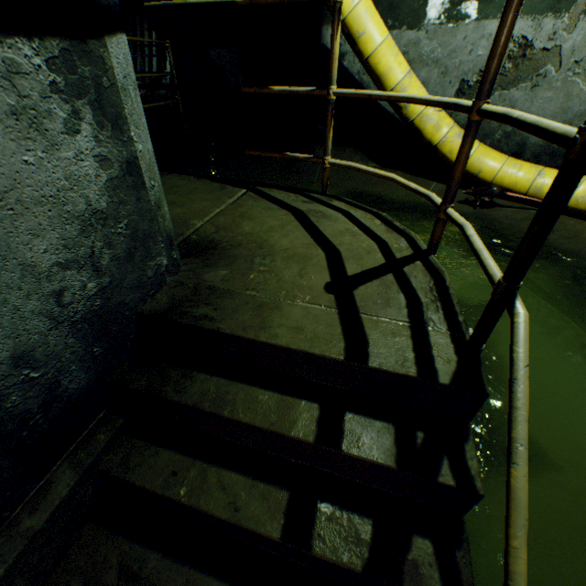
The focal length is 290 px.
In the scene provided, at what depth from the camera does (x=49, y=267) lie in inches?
35.6

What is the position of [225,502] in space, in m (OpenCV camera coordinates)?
(-0.23, 0.73, 1.02)

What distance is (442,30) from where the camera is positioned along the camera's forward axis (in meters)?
3.93

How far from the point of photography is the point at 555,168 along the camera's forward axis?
12.6 feet

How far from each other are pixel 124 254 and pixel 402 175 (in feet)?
15.8

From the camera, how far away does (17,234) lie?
81 cm

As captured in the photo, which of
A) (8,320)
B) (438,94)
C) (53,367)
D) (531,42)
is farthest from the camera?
(438,94)

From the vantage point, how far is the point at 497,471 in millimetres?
1705

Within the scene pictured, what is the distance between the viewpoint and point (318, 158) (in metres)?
2.39

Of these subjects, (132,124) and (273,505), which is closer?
(273,505)

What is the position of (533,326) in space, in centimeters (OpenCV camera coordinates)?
(218, 30, 266)

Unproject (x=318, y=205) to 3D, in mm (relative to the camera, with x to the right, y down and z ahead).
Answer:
(198, -688, 2307)

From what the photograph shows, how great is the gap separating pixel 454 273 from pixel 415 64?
10.6 feet

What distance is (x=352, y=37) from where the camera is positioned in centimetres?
357

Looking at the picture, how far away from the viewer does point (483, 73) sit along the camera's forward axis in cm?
123

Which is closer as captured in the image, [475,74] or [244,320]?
[244,320]

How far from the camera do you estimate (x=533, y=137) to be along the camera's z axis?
3898 mm

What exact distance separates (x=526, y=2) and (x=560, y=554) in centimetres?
526

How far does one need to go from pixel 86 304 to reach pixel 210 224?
1.11m

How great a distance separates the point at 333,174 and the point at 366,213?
3.36 m

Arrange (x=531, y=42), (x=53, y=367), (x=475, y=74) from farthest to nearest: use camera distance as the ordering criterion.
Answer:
(x=475, y=74)
(x=531, y=42)
(x=53, y=367)

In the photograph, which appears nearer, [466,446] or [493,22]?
[466,446]

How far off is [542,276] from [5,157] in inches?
161
